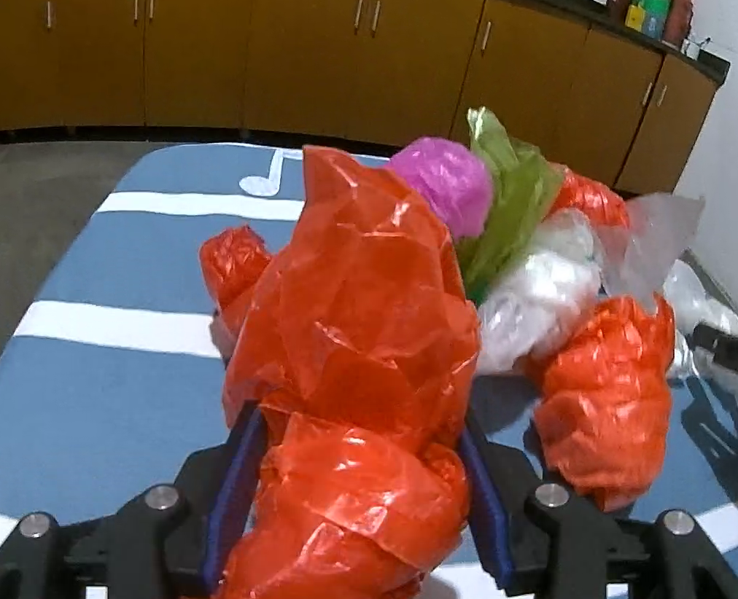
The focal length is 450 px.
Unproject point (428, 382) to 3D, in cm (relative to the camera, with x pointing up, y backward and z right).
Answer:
(-1.8, -9.6, 1.3)

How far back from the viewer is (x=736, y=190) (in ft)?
4.388

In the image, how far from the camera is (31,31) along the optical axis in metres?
1.066

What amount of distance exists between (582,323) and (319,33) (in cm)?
141.9

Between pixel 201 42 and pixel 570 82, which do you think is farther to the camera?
pixel 570 82

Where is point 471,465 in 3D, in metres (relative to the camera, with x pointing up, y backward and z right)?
(-0.036, -0.091, 0.022)

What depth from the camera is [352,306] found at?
9.5 centimetres

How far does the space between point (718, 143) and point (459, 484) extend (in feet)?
6.954

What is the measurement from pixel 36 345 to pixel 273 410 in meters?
0.182

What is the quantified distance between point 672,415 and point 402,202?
9.83 inches

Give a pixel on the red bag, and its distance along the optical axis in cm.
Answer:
[354,381], 9.3 cm

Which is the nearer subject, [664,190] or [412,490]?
[412,490]

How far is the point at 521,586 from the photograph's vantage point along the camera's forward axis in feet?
0.197

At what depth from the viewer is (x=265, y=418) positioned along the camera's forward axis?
0.103 meters

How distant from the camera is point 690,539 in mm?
55

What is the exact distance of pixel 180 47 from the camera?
4.079 feet

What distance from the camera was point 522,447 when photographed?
0.672 ft

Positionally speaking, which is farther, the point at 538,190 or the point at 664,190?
the point at 664,190
